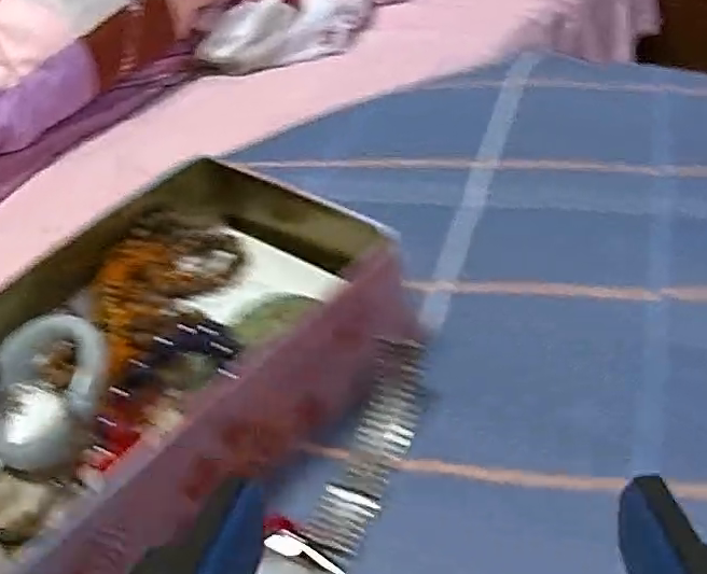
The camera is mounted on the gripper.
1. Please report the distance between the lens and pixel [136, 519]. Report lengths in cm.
Looks like 19.2 cm.
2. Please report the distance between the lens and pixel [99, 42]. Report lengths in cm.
Looks like 89.2 cm.
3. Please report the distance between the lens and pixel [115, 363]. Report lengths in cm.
Looks like 25.9 cm.
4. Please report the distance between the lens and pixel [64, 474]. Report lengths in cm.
Looks like 24.5 cm.
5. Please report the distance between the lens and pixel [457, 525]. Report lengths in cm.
Looks like 19.7 cm.
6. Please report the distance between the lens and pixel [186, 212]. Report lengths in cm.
Looks like 33.8 cm.
